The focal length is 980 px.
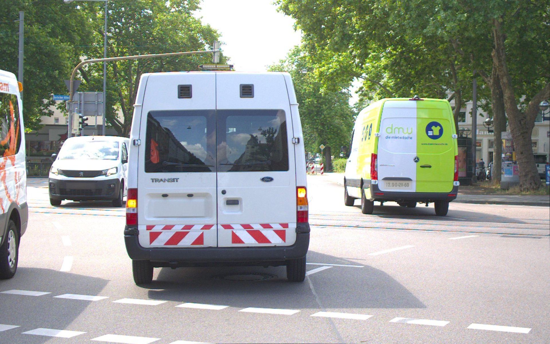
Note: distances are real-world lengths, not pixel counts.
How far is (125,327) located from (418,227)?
10529 mm

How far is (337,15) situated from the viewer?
4103 centimetres

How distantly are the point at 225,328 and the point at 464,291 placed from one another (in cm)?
325

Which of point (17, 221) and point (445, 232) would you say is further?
point (445, 232)

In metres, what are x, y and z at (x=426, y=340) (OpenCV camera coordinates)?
(1.22, 1.36, 7.82)

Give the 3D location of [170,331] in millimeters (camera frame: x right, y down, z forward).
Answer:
(-872, 1364, 8296)

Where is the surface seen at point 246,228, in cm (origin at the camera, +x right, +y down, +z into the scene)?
(-27, 60, 1001)

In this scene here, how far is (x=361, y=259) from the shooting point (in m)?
13.5

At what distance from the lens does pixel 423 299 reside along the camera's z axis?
9877 millimetres

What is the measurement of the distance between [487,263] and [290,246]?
13.2 feet

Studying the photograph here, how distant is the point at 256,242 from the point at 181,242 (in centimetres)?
76

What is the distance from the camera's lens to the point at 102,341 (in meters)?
7.90

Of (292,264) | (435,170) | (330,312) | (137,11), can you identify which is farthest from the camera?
(137,11)

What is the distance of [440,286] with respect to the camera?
35.9ft

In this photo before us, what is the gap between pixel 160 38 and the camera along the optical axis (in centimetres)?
7982

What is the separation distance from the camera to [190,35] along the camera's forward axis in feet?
257

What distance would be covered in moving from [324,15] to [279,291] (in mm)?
32052

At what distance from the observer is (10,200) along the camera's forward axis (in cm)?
1093

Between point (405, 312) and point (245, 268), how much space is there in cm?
205

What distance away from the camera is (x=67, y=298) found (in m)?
9.92

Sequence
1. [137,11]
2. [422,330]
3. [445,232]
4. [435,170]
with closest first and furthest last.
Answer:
[422,330] → [445,232] → [435,170] → [137,11]

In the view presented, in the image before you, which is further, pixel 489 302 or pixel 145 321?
pixel 489 302

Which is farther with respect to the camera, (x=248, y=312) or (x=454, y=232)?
(x=454, y=232)
